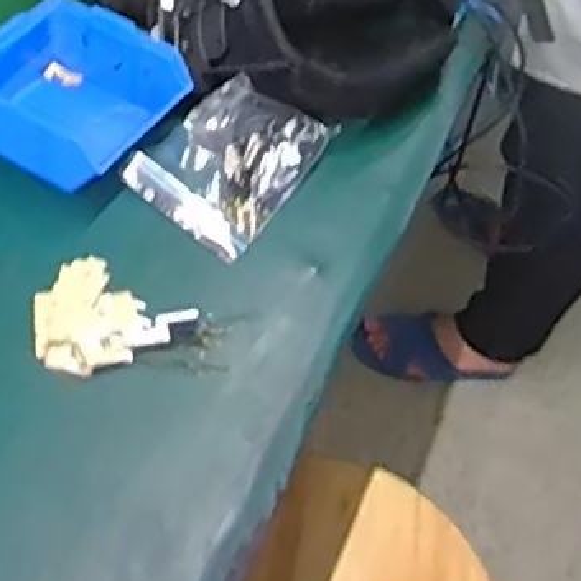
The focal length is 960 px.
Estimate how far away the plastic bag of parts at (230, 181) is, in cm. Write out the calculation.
Opposite edges: (283, 103), (184, 232)
Actual span ≈ 12.7 cm
Span in pixels = √((283 − 184)² + (232 − 103)²) = 163 px
Distance from the camera = focal length × actual span ÷ span in pixels = 960 × 12.7 ÷ 163 = 74.8 cm
